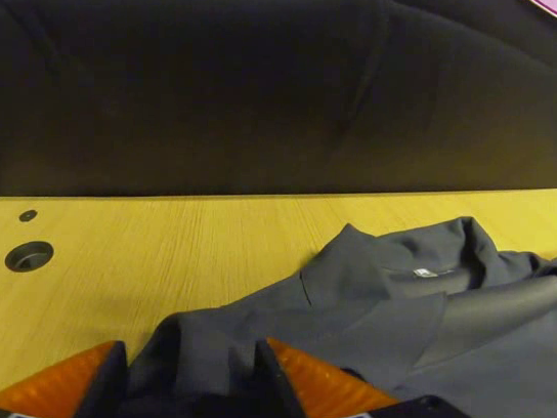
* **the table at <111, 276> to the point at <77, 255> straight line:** 5.1 cm.
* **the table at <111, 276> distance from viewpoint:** 24.3 cm.
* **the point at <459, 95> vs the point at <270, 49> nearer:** The point at <270, 49>.
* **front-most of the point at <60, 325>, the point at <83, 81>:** The point at <60, 325>.
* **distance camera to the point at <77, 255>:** 26.0 cm.
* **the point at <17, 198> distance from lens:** 33.2 cm.
